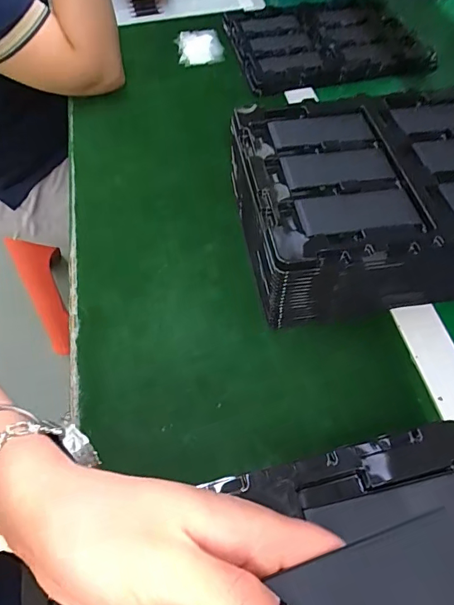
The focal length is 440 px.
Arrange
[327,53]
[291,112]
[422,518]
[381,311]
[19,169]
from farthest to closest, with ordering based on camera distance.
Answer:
[19,169]
[327,53]
[291,112]
[381,311]
[422,518]

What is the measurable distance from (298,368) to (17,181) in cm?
63.4

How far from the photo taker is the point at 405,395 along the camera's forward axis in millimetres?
367

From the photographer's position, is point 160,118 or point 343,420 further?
point 160,118

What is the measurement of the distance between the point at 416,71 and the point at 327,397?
520 millimetres

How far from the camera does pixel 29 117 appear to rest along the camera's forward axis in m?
0.659

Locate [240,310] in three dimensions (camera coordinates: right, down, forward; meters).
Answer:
(0.013, 0.008, 0.427)

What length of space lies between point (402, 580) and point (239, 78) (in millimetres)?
603

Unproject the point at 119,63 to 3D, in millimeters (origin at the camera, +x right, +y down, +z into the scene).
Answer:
(-158, -350, 644)

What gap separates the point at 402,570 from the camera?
0.243m

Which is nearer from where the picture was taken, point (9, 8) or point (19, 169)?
point (9, 8)

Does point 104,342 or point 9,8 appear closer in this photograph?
point 104,342

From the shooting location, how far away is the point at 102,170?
54.0cm

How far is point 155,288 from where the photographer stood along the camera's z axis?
448 mm

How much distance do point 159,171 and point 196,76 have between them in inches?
7.99

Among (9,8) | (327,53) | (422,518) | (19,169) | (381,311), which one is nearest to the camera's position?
(422,518)

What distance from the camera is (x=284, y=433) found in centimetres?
36.3

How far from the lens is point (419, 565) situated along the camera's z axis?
246 millimetres

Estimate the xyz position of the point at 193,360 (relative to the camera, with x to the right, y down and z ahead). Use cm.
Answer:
(-3.1, 5.3, 39.8)

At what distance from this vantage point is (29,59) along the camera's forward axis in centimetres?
56.4

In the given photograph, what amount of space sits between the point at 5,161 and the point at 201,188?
1.348 ft

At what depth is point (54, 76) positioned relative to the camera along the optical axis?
23.57 inches

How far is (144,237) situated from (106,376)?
6.59 inches
